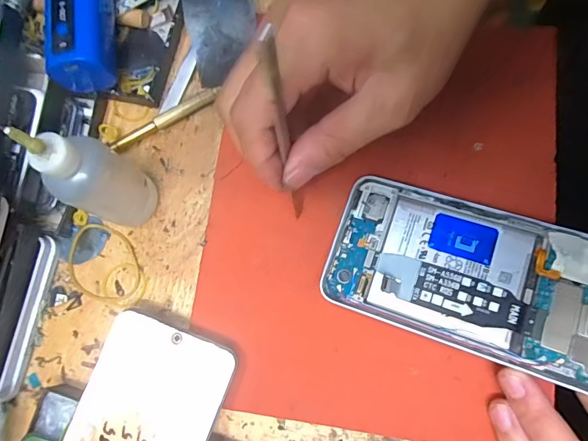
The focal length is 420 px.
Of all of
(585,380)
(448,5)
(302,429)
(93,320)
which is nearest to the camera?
(448,5)

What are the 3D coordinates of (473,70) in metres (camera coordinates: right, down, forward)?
(0.114, -0.095, 0.268)

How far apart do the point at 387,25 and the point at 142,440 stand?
0.778ft

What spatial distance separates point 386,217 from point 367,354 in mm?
79

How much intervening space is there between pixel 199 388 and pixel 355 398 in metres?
0.086

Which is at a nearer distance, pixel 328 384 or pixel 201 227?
pixel 328 384

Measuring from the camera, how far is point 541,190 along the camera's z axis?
0.248m

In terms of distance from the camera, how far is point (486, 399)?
0.226 m

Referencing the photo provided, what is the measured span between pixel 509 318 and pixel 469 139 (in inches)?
4.24

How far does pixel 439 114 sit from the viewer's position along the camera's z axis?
10.40 inches

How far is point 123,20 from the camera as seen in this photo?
0.944 feet

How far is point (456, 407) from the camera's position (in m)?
0.227

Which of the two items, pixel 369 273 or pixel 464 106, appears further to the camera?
pixel 464 106

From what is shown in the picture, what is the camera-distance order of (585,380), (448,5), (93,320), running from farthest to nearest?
(93,320), (585,380), (448,5)

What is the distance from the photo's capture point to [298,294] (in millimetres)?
251

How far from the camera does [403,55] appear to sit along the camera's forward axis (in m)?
0.177

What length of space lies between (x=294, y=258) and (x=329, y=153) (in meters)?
0.081

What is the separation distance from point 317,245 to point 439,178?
0.085m

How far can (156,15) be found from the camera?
0.976 feet

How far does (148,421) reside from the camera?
229 mm

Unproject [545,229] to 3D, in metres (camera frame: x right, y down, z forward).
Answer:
(0.134, 0.005, 0.226)

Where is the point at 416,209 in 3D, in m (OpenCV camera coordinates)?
(0.070, -0.006, 0.242)

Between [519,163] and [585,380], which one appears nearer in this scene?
[585,380]
